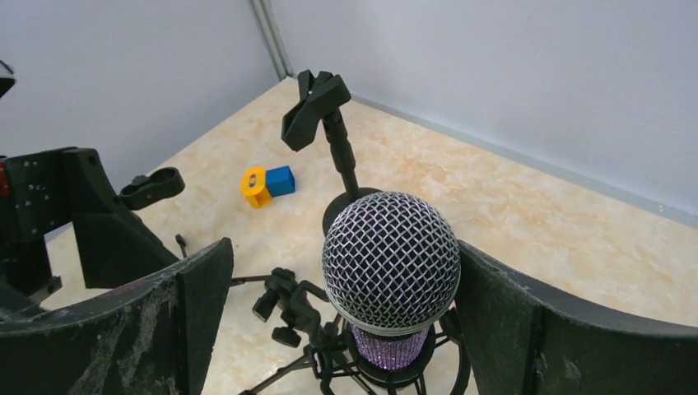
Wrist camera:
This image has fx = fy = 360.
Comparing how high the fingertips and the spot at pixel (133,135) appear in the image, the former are lower.
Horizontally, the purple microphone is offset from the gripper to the right.
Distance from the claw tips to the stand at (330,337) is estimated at 0.09 metres.
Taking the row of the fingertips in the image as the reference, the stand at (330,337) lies below it.
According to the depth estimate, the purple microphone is 0.11 metres from the camera.
